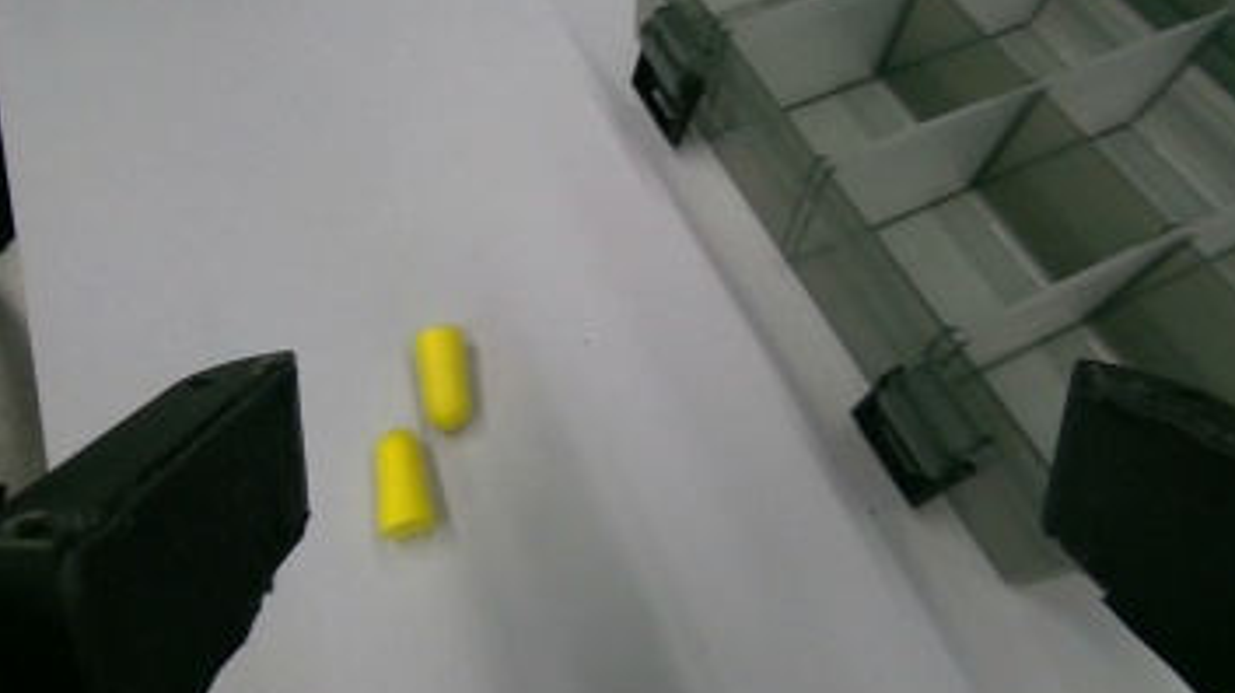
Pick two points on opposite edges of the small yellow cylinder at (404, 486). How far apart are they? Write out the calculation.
Physical span ≈ 2.4 cm
Edges: (400, 431), (408, 536)
Span in the image = √((408 − 400)² + (536 − 431)²) = 105 px
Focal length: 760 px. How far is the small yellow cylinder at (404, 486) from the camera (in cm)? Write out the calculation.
Distance = focal length × physical span ÷ span in the image = 760 × 2.4 ÷ 105 = 17.4 cm
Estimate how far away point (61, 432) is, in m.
0.19
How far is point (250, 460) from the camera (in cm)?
7.7
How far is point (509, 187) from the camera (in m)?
0.22
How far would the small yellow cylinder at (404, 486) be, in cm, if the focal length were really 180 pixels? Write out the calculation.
Distance = focal length × physical span ÷ span in the image = 180 × 2.4 ÷ 105 = 4.1 cm
